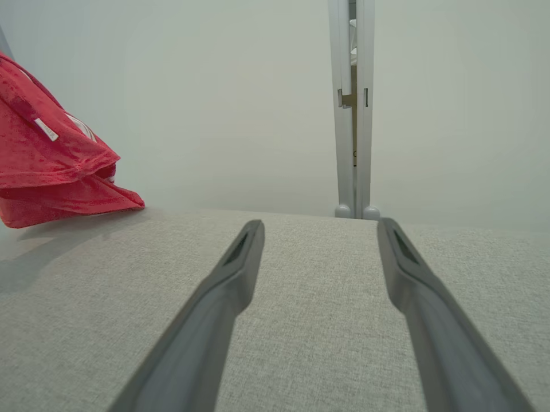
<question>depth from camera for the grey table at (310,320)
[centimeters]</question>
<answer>21.6 centimeters</answer>
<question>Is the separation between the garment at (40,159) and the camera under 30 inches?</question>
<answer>Yes</answer>
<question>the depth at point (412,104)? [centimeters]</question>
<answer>51.0 centimeters</answer>
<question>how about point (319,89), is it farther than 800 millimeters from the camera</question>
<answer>No</answer>
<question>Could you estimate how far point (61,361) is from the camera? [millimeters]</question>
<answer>222 millimeters</answer>
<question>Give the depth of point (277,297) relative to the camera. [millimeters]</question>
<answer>244 millimeters</answer>
